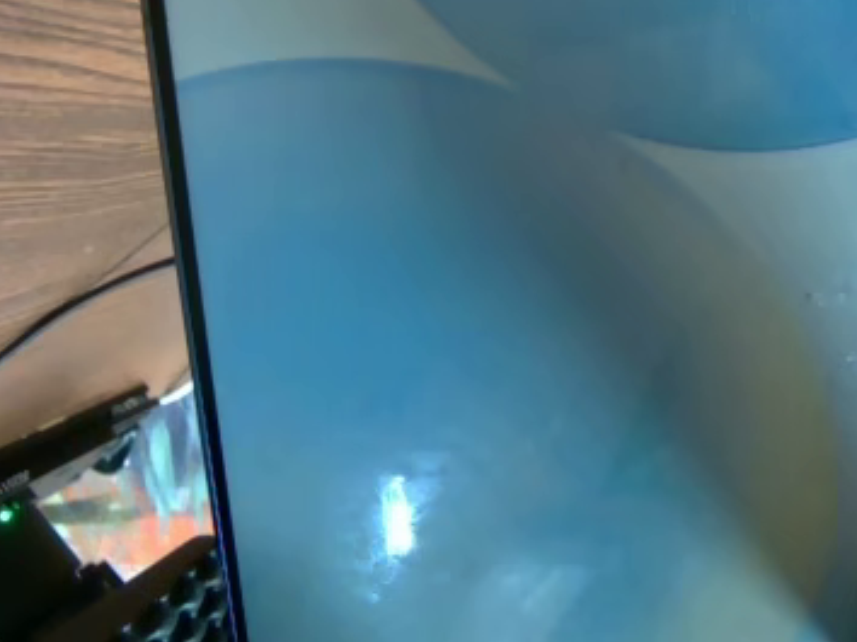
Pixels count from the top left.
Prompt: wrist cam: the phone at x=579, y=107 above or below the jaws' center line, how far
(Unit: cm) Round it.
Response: 6 up

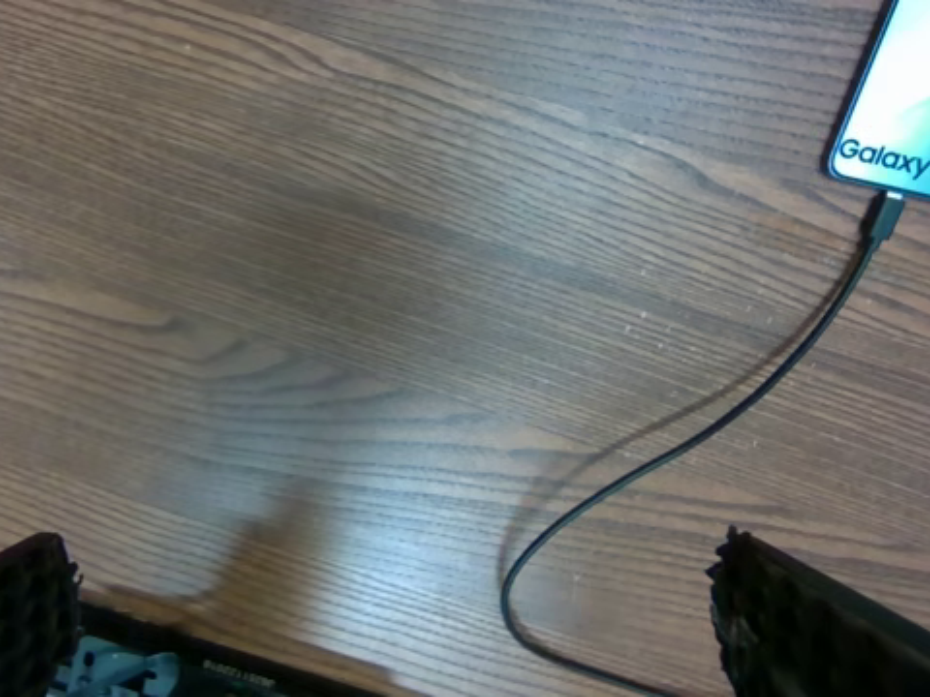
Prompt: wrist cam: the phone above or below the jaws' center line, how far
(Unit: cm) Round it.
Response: 3 up

